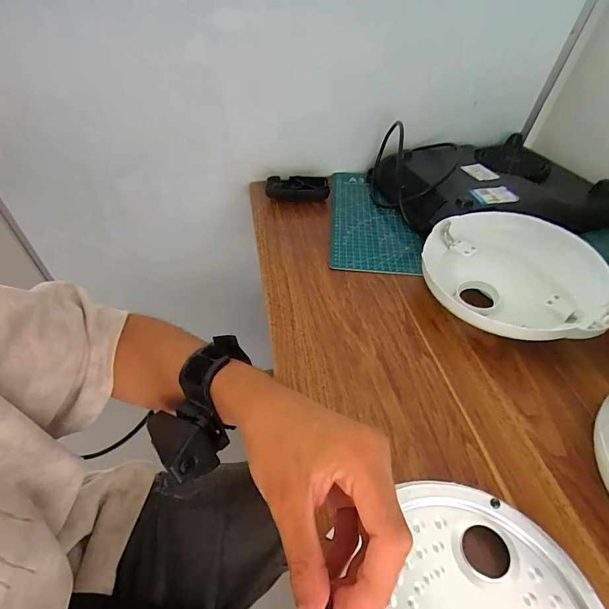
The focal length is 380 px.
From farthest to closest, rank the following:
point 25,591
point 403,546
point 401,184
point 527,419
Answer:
point 401,184 → point 527,419 → point 25,591 → point 403,546

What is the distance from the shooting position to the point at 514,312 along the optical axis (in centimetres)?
42.3

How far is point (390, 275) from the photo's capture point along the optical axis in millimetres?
518

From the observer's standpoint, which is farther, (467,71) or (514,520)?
(467,71)

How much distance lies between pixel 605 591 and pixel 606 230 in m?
0.53

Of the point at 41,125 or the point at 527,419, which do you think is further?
the point at 41,125

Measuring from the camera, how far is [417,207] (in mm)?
617

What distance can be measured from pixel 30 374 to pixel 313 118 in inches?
20.60

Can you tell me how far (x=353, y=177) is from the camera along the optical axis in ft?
2.40

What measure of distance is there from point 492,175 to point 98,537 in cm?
73.9

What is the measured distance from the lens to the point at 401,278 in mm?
515

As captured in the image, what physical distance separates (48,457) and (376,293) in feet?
1.23

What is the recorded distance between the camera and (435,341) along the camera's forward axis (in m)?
0.44

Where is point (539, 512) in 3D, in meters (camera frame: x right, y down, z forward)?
(0.192, 0.170, 0.310)

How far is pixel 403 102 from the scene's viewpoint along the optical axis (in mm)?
612

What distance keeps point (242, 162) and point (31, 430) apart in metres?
0.72

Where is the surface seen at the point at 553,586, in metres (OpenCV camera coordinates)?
(0.170, 0.193, 0.260)

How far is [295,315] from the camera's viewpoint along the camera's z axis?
18.16 inches

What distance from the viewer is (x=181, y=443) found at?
24.2cm

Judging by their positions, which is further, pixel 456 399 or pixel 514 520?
pixel 456 399

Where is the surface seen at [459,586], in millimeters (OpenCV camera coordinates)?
(106, 194, 260)

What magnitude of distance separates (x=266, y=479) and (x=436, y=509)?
0.534 feet

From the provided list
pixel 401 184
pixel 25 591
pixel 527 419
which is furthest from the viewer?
pixel 401 184
